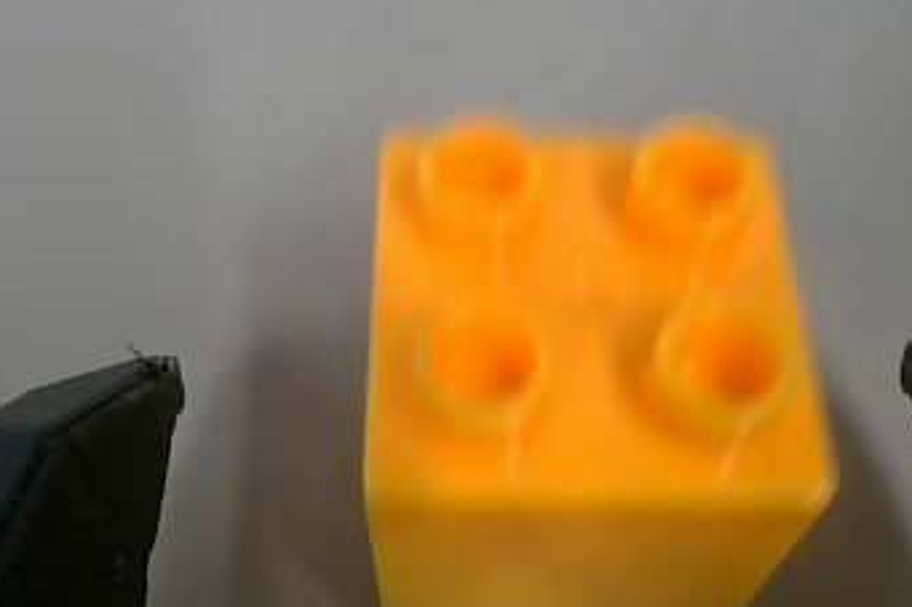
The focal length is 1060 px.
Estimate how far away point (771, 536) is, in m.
0.078
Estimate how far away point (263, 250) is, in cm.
11.9
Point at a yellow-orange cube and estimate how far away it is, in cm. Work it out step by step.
Position in the image: (600, 461)
Edge pixels: (370, 382), (817, 382)
Size in pixels = 817 - 370 = 447 px
Actual size ~ 3.3 cm
Distance = focal length * actual size / size in pixels = 1060 * 3.3 / 447 = 7.8 cm
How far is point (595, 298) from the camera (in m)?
0.082
